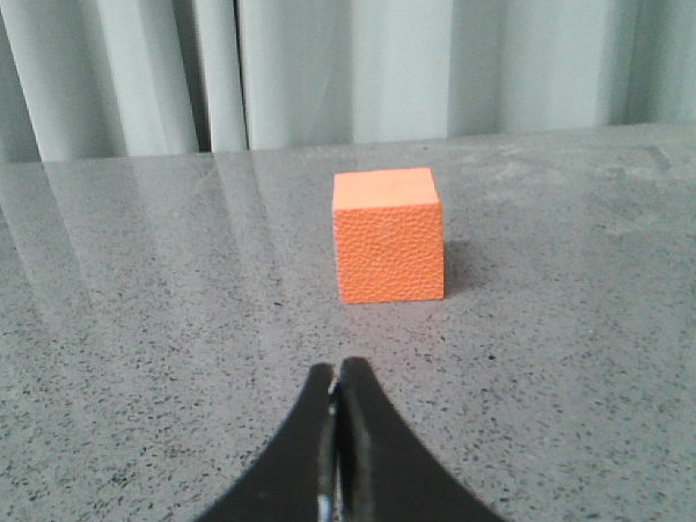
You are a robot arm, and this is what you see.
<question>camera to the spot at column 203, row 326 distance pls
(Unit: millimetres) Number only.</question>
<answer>319</answer>
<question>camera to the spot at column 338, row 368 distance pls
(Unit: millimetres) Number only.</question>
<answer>258</answer>
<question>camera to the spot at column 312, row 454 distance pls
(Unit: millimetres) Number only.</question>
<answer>79</answer>
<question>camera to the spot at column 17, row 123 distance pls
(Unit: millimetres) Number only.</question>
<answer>686</answer>
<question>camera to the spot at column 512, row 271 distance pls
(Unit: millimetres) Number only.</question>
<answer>351</answer>
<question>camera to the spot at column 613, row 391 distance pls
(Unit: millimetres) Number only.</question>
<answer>248</answer>
